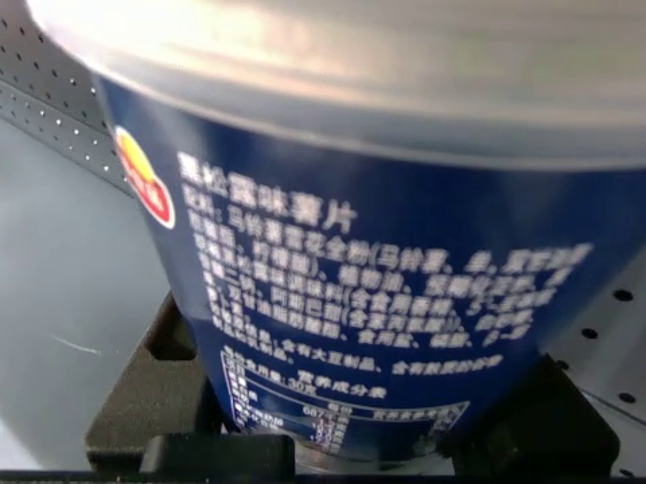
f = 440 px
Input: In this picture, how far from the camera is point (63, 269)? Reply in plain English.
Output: The camera is 324 mm from point (63, 269).
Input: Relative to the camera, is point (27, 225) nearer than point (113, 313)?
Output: no
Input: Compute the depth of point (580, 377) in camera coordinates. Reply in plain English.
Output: The depth is 200 mm.
